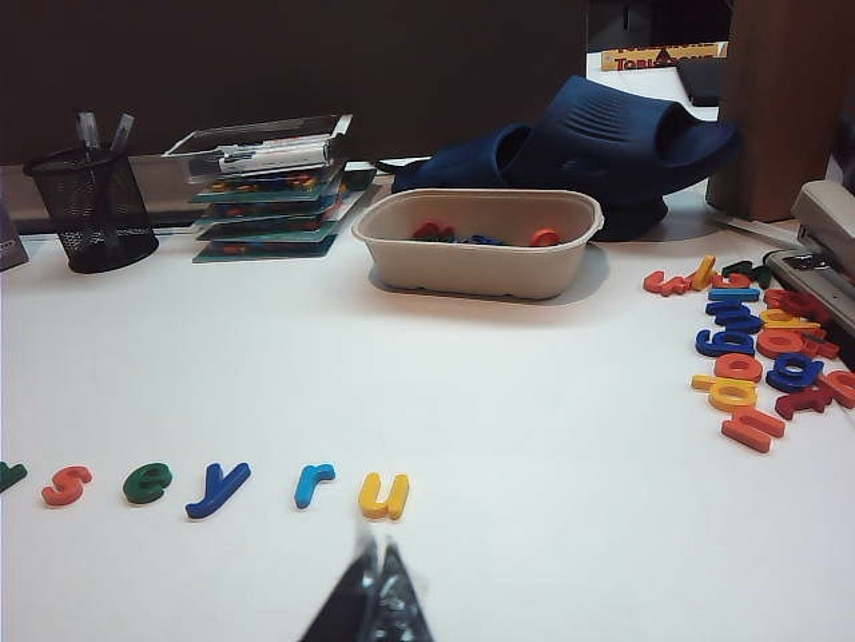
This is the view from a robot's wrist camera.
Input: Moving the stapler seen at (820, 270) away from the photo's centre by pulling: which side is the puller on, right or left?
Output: right
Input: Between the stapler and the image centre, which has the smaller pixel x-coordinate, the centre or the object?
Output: the centre
